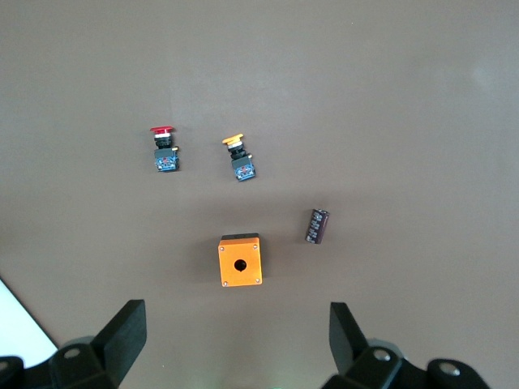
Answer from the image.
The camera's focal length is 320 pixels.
(1) The red-capped button at (164, 149) sits toward which compass direction, west or east, if this photo was taken with the camera level and looking south?
Solution: east
(2) A vertical partition drawn in the image halfway between the dark cylinder at (316, 226) and the red-capped button at (164, 149) splits the picture in two. Which part holds the dark cylinder at (316, 226): left or right?
Solution: right
